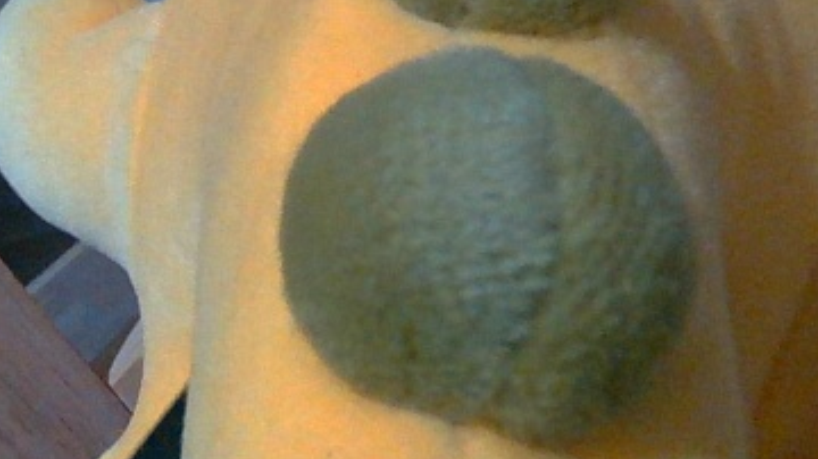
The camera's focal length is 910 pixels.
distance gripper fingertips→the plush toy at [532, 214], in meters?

approx. 0.052 m

